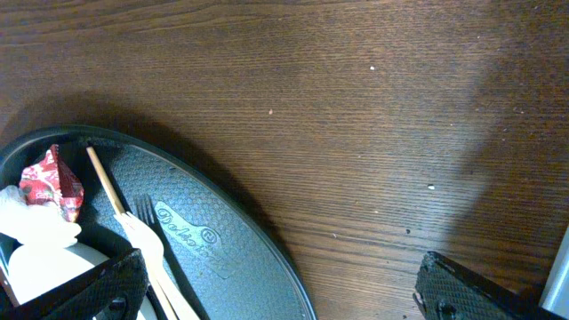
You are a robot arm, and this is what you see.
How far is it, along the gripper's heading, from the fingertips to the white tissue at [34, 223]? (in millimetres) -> Along the tool axis, the white tissue at [34, 223] sits beyond the tool tip by 133 millimetres.
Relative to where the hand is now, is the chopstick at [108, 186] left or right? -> To reach the chopstick at [108, 186], the hand has to go left.
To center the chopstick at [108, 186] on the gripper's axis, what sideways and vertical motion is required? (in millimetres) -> The in-plane displacement from the gripper axis to the chopstick at [108, 186] amounts to 150 millimetres left and 52 millimetres down.
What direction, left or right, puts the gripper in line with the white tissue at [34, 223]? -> The white tissue at [34, 223] is positioned to the gripper's left.
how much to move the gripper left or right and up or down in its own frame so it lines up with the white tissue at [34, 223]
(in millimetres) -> To line the gripper up with the white tissue at [34, 223] in its own frame, it should move 220 millimetres left and 86 millimetres down.
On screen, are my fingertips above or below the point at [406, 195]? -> The fingertips appear below the point at [406, 195] in the image.
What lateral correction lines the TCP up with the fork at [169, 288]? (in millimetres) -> Relative to the jaws, the side-to-side position of the fork at [169, 288] is 105 millimetres left.
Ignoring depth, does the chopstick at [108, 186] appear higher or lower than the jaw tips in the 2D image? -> In the 2D image, the chopstick at [108, 186] appears higher than the jaw tips.
